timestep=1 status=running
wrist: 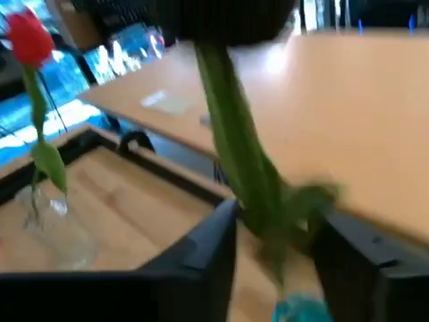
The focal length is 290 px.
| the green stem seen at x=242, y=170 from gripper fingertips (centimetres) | 2.0 |
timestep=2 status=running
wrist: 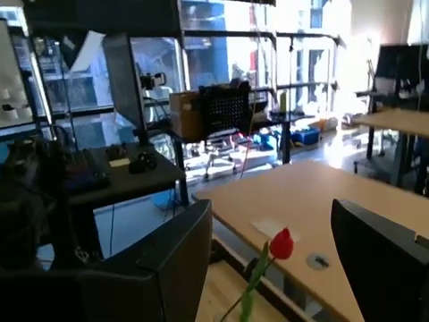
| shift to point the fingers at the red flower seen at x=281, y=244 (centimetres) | 3.9 to the right, 22.1 down |
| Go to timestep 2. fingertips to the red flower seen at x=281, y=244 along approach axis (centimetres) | 27.9 |
